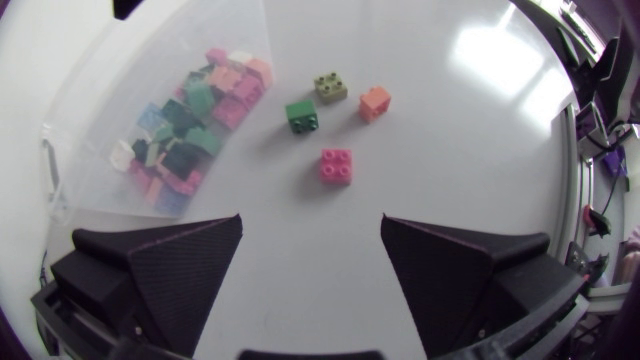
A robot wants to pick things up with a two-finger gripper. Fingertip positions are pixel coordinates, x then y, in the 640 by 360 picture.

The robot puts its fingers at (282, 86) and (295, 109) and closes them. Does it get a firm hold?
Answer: No

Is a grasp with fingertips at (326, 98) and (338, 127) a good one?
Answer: No

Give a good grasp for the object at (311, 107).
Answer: [[285, 126], [322, 117]]

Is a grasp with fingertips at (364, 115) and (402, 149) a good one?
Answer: No

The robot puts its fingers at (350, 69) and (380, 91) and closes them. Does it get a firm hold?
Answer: No

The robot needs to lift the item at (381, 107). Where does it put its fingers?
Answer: [[355, 92], [390, 124]]

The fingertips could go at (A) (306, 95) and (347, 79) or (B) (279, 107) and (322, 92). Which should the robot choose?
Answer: A

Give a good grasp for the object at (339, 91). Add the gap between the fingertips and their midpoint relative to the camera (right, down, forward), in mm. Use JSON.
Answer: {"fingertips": [[310, 98], [349, 83]], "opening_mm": 54, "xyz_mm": [25, -91, 274]}

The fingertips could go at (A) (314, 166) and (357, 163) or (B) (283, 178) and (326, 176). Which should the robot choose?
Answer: A

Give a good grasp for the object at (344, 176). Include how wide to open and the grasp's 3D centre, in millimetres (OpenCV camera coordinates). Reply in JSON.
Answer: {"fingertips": [[311, 168], [360, 168]], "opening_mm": 53, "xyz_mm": [27, 6, 239]}

